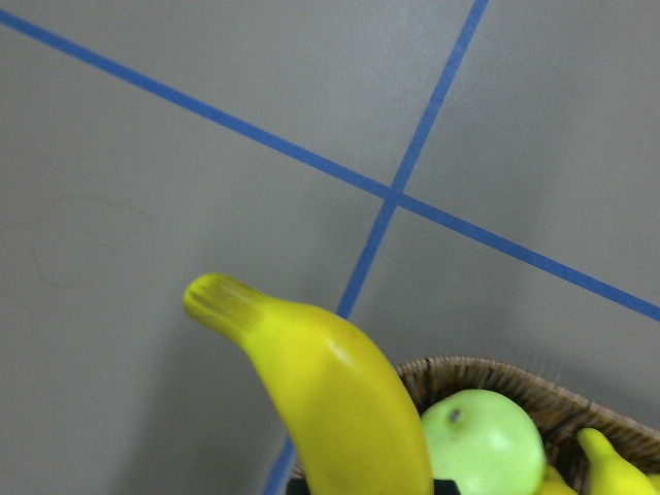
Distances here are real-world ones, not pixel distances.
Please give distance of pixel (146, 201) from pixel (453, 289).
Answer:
Somewhere around 23.1 centimetres.
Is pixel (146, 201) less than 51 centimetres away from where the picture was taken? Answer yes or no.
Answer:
Yes.
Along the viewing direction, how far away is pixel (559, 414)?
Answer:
About 30.3 centimetres.
